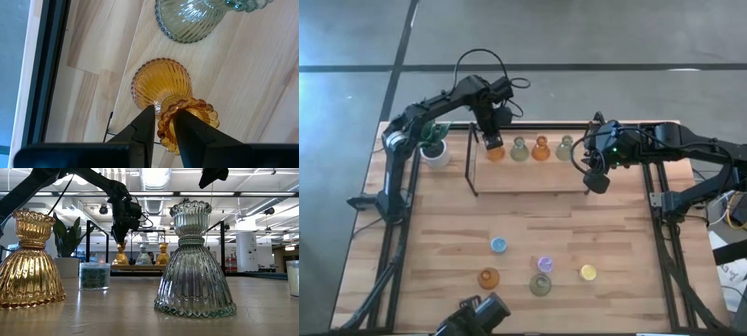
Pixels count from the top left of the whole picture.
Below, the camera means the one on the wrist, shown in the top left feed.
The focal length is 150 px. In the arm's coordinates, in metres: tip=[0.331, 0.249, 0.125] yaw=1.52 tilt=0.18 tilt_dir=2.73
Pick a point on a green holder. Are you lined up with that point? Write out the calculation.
Green holder: at (191, 18)
Spot straight below the gripper: (154, 88)
Offset right in the picture ~ 0.035 m
Offset up in the picture ~ 0.078 m
Picture right, in the arm's axes = (cos(yaw), sin(yaw)) = (cos(1.52), sin(1.52)) = (0.051, 0.999)
Picture up, in the arm's axes = (-sin(yaw), cos(yaw)) = (-0.999, 0.051)
Move = offset right * picture right + offset up * picture up = 0.035 * (0.051, 0.999) + 0.078 * (-0.999, 0.051) = (-0.076, 0.039) m
Target = tip + move = (0.331, 0.249) + (-0.076, 0.039) = (0.255, 0.288) m
Length of the move = sqrt((-0.076)**2 + 0.039**2) = 0.085 m
Lined up (within 0.02 m)? 0.085 >= 0.02, so no
